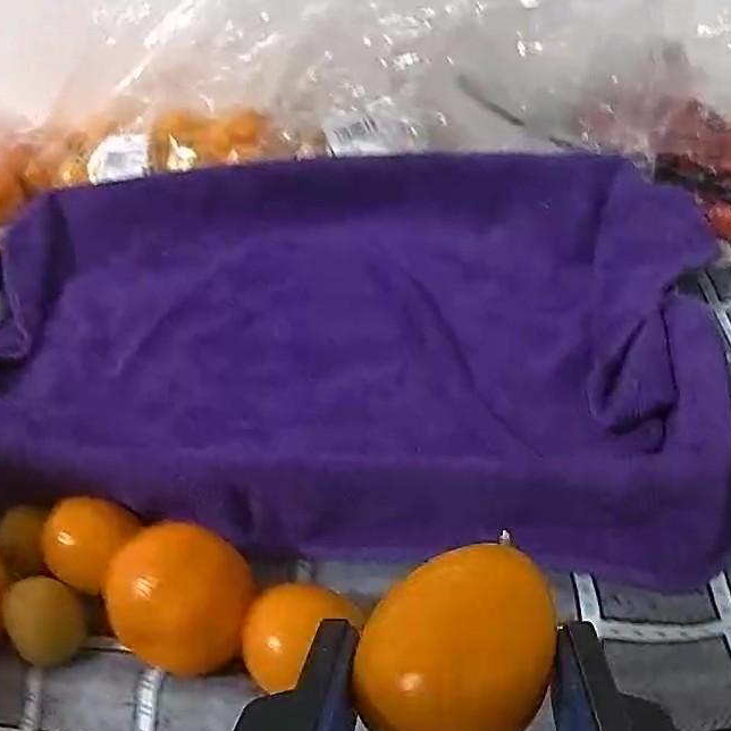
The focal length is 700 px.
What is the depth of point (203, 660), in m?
0.173
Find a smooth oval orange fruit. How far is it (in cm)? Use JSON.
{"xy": [282, 621], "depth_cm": 16.9}
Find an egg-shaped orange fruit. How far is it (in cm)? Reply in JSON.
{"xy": [181, 590], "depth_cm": 16.9}
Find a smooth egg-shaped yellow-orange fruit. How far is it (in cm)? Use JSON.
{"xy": [458, 652], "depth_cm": 10.0}
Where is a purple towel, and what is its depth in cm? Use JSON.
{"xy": [395, 360], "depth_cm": 26.5}
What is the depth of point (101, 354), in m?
0.279
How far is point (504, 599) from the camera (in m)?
0.106
